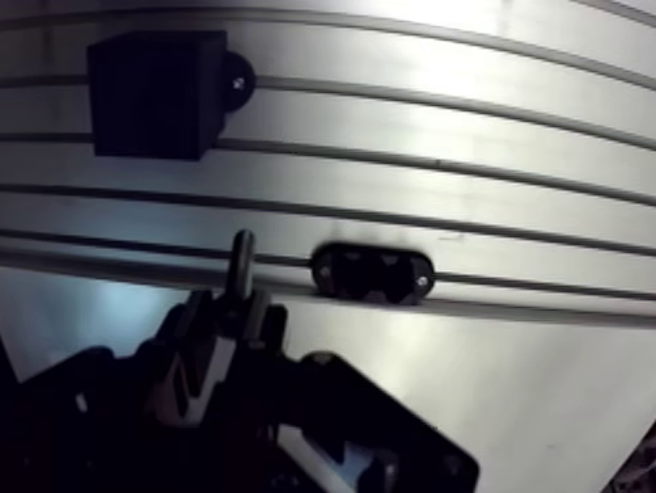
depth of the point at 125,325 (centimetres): 45.2
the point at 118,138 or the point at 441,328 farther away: point at 441,328
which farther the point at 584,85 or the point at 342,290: point at 342,290
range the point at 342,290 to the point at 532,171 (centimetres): 18.4
